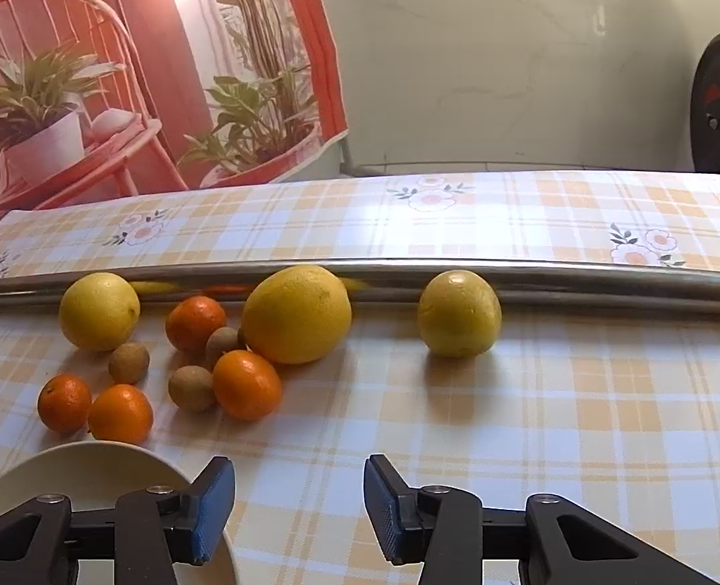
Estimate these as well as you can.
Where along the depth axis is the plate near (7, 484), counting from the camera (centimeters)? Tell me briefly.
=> Approximately 22.0 centimeters.
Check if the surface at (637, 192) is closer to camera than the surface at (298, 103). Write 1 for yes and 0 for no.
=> 1
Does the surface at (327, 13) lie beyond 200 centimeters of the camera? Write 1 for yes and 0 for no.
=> 0
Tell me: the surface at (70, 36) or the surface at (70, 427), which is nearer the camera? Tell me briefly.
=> The surface at (70, 427) is closest.
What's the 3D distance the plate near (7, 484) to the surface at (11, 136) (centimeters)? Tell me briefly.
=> That's roughly 65.7 centimeters.
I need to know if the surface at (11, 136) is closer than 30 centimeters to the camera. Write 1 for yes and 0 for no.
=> 0
